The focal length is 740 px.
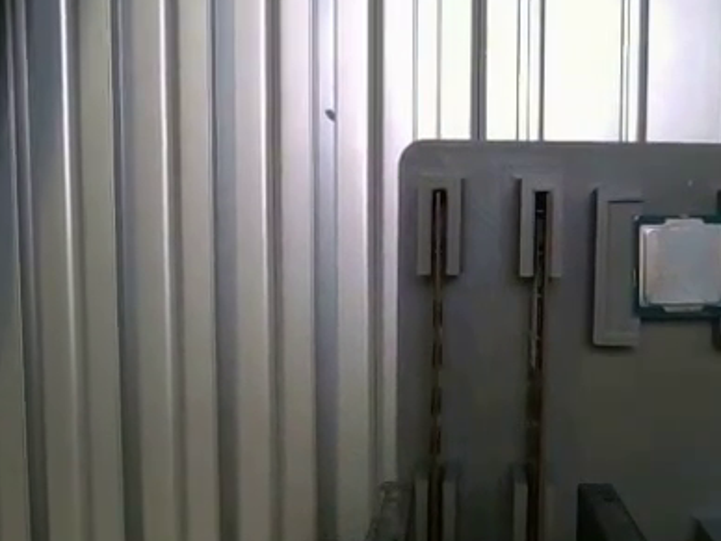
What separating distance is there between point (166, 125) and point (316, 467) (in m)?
0.147

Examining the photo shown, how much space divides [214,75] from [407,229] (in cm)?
9.6

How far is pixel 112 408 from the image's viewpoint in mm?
306

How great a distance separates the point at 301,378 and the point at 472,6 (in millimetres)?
158

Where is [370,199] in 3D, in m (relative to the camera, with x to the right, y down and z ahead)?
(0.004, -0.027, 0.286)

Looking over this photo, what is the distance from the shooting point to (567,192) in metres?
0.266

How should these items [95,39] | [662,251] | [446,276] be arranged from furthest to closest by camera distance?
[95,39] > [446,276] > [662,251]

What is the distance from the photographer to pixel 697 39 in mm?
264

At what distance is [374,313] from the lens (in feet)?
0.947

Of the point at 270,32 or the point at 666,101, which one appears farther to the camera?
the point at 270,32

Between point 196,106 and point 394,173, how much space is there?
0.082 m

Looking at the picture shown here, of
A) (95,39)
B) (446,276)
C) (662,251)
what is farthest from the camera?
(95,39)

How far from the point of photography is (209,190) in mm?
295

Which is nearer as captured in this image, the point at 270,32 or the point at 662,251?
the point at 662,251

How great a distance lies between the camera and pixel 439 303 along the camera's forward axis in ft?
0.904

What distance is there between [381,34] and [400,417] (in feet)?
0.483

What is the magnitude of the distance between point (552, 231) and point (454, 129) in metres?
0.057

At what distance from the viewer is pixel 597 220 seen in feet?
0.851

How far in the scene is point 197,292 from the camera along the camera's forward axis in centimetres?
29.8

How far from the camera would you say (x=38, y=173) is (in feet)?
0.999

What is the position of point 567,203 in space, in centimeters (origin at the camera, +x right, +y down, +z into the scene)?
(7.7, -2.5, 26.6)

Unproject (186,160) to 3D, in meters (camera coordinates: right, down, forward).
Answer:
(-0.067, -0.043, 0.295)
